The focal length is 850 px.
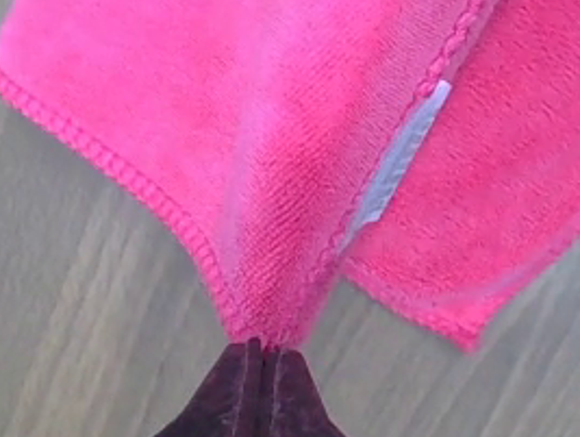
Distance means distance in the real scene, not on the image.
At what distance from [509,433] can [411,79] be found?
122mm

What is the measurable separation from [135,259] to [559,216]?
0.12 metres

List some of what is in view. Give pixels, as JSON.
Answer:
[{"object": "small white tag", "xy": [407, 153]}]

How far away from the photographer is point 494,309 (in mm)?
229

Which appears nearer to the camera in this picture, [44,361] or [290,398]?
[290,398]

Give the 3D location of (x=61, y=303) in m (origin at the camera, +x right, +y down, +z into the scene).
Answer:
(-0.068, 0.025, 0.253)

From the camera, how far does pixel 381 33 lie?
177mm

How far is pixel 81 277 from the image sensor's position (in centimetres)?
25.0

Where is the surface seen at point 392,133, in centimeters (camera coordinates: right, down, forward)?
(2.1, -1.7, 17.5)

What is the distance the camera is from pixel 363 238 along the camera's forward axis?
0.734ft

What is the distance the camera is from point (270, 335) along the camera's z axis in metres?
0.17

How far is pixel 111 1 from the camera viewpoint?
0.22 m

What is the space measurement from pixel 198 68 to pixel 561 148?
0.300 feet

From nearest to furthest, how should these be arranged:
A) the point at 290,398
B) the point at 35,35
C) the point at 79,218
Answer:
the point at 290,398 → the point at 35,35 → the point at 79,218

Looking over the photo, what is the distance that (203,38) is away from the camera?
21.1 cm

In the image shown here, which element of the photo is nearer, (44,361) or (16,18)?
(16,18)

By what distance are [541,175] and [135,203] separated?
0.361ft

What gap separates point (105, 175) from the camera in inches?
9.40
